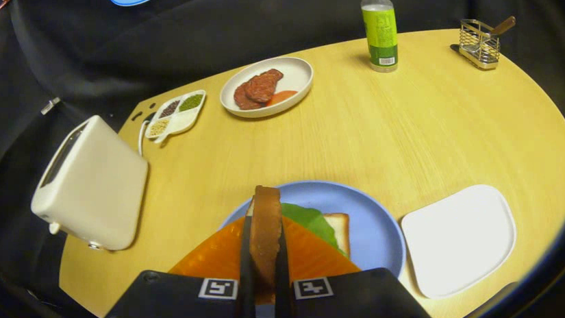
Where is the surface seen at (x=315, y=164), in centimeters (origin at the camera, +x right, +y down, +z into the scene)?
(4.5, 0.9, 30.6)

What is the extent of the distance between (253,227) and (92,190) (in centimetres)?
26.7

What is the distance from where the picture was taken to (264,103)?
406 mm

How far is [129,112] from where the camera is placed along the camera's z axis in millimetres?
742

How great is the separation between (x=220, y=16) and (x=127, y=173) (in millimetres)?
505

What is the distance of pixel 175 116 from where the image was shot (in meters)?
0.467

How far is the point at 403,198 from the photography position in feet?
0.779

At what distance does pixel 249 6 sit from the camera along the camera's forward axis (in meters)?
0.452

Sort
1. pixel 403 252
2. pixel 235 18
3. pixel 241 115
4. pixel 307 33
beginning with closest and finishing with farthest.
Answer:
pixel 403 252
pixel 241 115
pixel 235 18
pixel 307 33

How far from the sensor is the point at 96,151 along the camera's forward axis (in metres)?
0.256

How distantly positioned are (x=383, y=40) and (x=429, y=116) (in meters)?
0.176

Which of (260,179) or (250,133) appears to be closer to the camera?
(260,179)

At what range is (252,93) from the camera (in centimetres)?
41.1

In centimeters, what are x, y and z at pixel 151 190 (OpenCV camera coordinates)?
(-23.1, 7.1, 35.1)

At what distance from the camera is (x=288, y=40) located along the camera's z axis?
1.796 ft

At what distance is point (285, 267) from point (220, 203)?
0.227m

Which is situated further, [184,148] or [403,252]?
[184,148]

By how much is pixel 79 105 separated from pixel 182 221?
86.3 cm

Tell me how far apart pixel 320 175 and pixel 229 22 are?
52.2cm

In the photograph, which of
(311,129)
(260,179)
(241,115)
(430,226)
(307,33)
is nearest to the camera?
(430,226)

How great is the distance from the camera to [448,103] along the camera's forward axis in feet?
0.946

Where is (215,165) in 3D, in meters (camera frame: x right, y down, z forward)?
(-0.108, 0.014, 0.353)

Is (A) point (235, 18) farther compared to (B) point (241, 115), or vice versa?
(A) point (235, 18)
